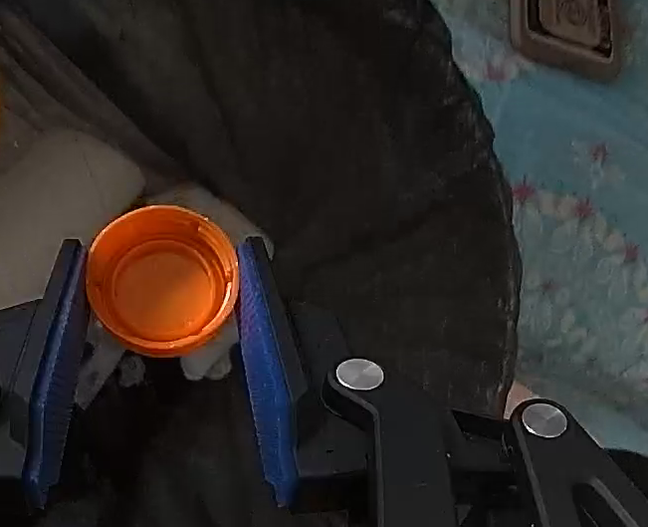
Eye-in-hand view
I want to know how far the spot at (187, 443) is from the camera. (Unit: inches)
About 9 in.
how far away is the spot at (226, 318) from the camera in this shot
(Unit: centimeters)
It's about 12 cm away.
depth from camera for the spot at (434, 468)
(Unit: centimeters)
Roughly 7 cm from the viewpoint.
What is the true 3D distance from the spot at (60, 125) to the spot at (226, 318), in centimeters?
Straight line: 15 cm.
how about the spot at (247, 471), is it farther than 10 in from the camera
No.
